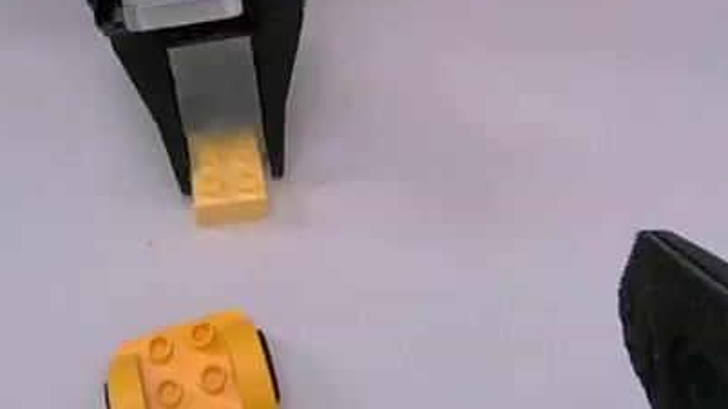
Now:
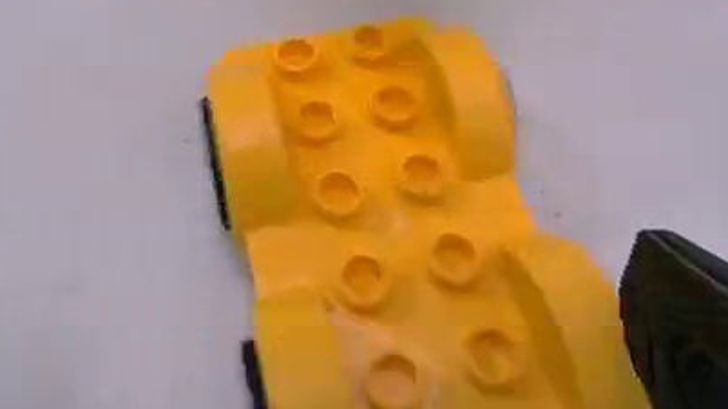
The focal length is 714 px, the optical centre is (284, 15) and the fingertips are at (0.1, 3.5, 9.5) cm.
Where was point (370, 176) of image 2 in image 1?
out of view
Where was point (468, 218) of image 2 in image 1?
out of view
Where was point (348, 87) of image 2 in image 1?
[188, 368]
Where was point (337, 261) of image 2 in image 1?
out of view
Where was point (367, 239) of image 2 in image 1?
out of view
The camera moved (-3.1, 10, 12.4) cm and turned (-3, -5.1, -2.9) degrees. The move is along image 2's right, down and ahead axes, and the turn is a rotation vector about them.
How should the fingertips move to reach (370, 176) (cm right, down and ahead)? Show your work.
In image 1: out of view, so can't triangulate
Depth ≈ 13.4 cm
Right of the camera = (x - centre x) · depth / focal length = (370 - 284) · 13.4 / 714 = 1.6 cm
Down from the camera = (y - centre y) · depth / focal length = (176 - 15) · 13.4 / 714 = 3.0 cm
Offset = (right, down, depth) - fingertips = (1.6, 3.0, 13.4) - (0.1, 3.5, 9.5) = (1.5, -0.5, 3.9) cm
Would closing now pinch that exact spot? no
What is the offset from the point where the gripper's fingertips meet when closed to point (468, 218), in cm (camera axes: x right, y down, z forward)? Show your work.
In image 1: out of view, so can't triangulate
Depth ≈ 12.8 cm
Right of the camera = (x - centre x) · depth / focal length = (468 - 284) · 12.8 / 714 = 3.3 cm
Down from the camera = (y - centre y) · depth / focal length = (218 - 15) · 12.8 / 714 = 3.6 cm
Offset = (right, down, depth) - fingertips = (3.3, 3.6, 12.8) - (0.1, 3.5, 9.5) = (3.2, 0.1, 3.3) cm
Would closing now pinch that exact spot? no
